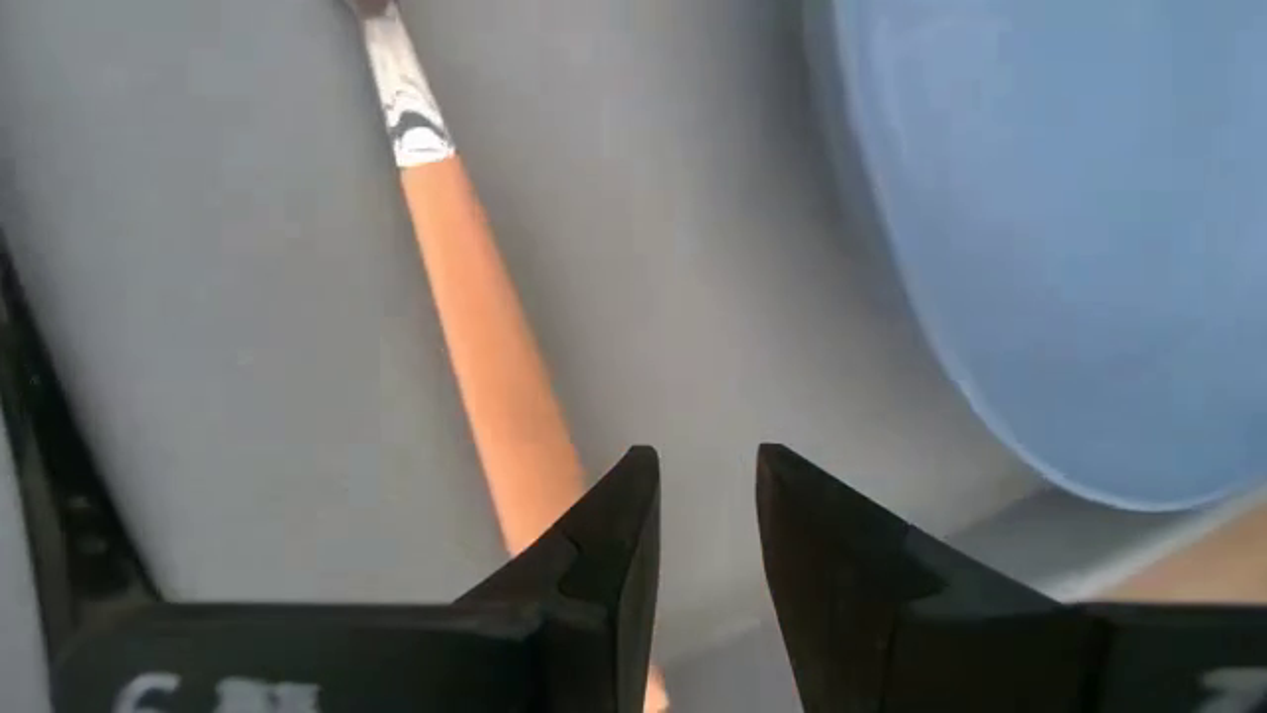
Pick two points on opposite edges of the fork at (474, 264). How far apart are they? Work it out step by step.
True span ≈ 1.1 cm
Edges: (427, 279), (501, 257)
Apparent span = √((501 − 427)² + (279 − 257)²) = 77 px
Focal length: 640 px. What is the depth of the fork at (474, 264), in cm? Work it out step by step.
Distance from the camera = focal length × true span ÷ apparent span = 640 × 1.1 ÷ 77 = 9.1 cm
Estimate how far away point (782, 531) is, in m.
0.085
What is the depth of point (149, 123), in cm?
7.5
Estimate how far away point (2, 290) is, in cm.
7.3
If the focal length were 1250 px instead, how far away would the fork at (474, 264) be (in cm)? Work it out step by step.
Distance from the camera = focal length × true span ÷ apparent span = 1250 × 1.1 ÷ 77 = 17.9 cm
